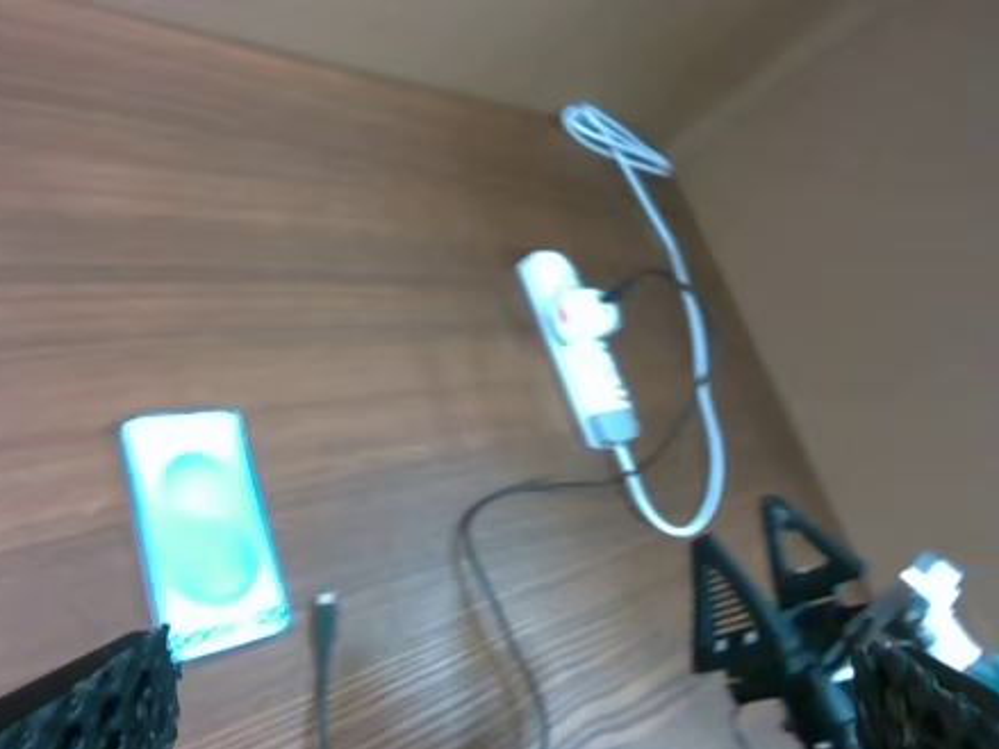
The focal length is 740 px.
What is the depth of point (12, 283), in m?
0.426
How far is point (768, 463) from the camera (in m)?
0.908
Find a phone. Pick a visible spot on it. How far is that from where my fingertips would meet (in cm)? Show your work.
Where the fingertips would meet: at (524, 674), depth ≈ 9.5 cm
Phone: at (203, 533), depth ≈ 43.3 cm
Ahead = object depth − fingertip depth = 43.3 − 9.5 = 33.8 cm
Right of the fingertips ≈ -19.2 cm
Down from the fingertips ≈ 3.8 cm
Straight-line distance = √(ahead² + right² + down²) = √(33.8² + (-19.2)² + 3.8²) = 39.1 cm
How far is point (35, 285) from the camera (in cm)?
43.3
